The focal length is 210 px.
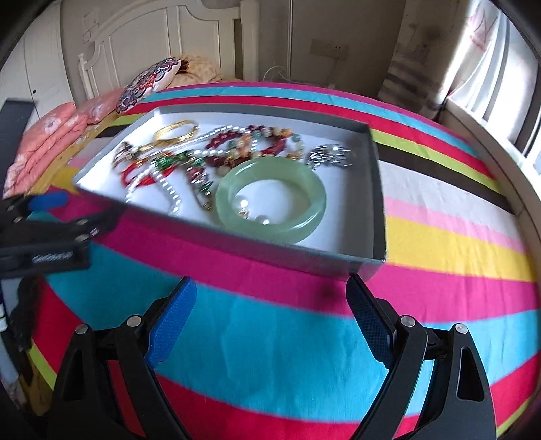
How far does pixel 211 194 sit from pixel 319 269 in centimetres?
10.2

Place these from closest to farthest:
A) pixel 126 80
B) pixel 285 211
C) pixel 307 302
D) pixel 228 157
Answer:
pixel 307 302 < pixel 285 211 < pixel 228 157 < pixel 126 80

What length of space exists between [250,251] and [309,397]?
0.095 metres

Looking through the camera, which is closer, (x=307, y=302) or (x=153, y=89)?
(x=307, y=302)

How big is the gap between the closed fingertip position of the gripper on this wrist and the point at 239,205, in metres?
0.060

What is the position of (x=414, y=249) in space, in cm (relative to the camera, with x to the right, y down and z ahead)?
(11.4, 2.1, 13.8)

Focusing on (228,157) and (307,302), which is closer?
(307,302)

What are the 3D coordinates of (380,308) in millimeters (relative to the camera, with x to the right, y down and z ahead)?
(48, 37, 77)

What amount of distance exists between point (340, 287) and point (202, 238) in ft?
0.310

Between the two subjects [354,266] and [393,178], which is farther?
[393,178]

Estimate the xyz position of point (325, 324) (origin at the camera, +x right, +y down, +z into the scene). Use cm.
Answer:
(3.1, 5.9, 10.9)

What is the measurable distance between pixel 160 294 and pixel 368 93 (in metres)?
1.165

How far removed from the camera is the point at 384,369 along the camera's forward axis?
3.49 inches

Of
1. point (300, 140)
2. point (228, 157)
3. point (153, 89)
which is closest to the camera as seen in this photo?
point (228, 157)

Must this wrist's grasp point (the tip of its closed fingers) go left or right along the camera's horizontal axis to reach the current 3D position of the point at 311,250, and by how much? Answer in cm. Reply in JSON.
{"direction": "right", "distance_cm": 2.0}

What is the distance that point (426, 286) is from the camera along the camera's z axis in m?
0.119

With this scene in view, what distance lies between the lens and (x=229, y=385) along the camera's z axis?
0.087m

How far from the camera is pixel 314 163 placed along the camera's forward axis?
0.190 meters

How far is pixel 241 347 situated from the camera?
0.101 metres

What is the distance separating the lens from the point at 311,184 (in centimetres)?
15.4

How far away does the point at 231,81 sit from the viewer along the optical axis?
86.9cm

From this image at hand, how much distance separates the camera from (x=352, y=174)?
184mm

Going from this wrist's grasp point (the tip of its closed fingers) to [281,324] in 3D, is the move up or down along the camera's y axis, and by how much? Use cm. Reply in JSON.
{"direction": "down", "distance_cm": 2.1}

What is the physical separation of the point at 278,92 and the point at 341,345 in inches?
15.68

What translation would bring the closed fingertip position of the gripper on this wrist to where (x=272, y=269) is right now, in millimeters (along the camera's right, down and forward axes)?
(-1, -8, 2)

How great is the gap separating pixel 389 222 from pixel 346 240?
48mm

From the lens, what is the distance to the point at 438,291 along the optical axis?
11.5cm
